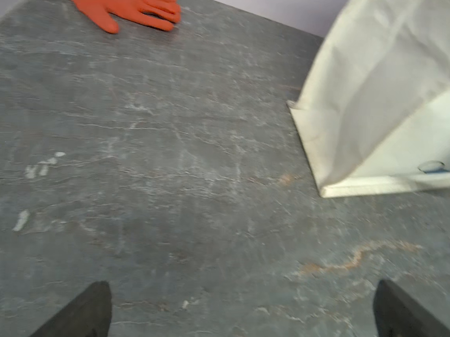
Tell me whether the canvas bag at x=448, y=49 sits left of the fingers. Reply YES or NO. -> NO
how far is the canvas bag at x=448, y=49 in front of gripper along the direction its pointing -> 16.1 cm ahead.
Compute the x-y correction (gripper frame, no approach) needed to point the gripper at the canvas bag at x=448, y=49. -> You'd move 17.4 cm right and 5.8 cm up.
